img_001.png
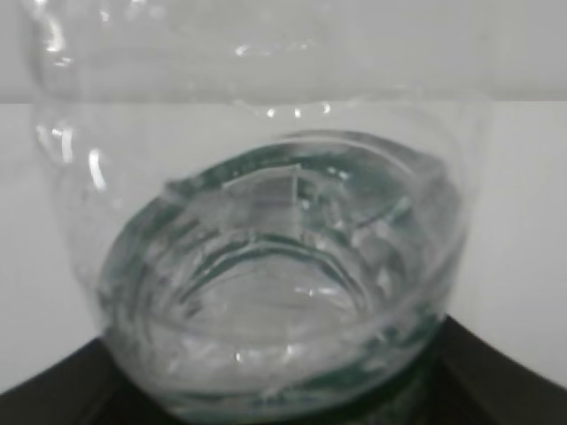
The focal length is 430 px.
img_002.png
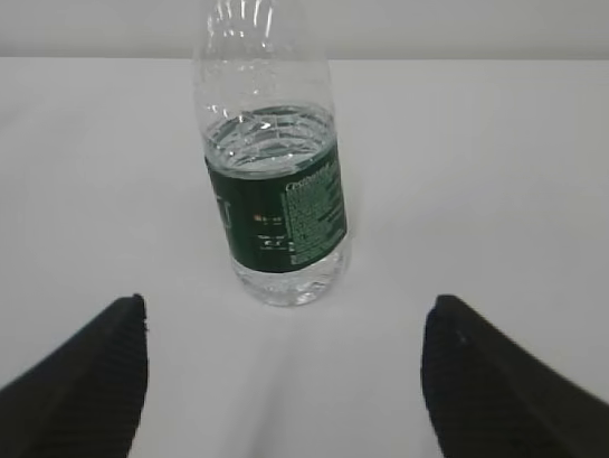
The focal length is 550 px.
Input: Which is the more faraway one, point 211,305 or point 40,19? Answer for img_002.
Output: The more distant is point 40,19.
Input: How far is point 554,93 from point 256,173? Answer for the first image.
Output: The distance is about 0.210 m.
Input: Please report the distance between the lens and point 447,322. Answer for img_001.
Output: That's 0.090 m.
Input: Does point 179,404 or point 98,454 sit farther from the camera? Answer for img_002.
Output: Point 179,404 is farther.
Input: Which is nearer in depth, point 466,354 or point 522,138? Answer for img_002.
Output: That would be point 466,354.
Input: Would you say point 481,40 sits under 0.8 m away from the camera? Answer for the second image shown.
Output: Yep.
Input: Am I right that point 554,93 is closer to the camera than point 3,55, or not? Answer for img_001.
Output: Yep.
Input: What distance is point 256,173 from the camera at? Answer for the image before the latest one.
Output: It's about 0.286 m away.
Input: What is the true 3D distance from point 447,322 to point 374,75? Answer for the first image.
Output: They're about 0.280 m apart.
